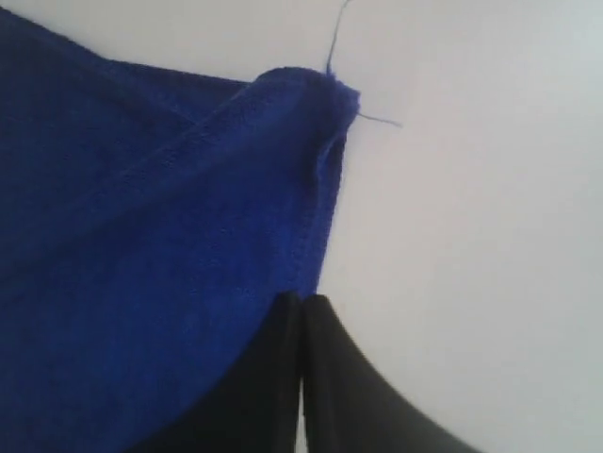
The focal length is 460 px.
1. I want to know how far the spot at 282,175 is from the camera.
The spot at 282,175 appears at a camera distance of 0.204 m.
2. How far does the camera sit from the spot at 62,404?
By my estimate, the spot at 62,404 is 0.198 m from the camera.
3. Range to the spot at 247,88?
By my estimate, the spot at 247,88 is 0.205 m from the camera.
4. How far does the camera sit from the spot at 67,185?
From the lens, the spot at 67,185 is about 0.209 m away.
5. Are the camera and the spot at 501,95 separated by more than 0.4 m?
no
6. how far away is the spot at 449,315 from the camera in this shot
The spot at 449,315 lies at roughly 0.199 m from the camera.
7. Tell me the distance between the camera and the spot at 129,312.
The depth at the spot at 129,312 is 0.202 m.
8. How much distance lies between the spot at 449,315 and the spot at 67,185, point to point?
The vector from the spot at 449,315 to the spot at 67,185 has a length of 0.177 m.
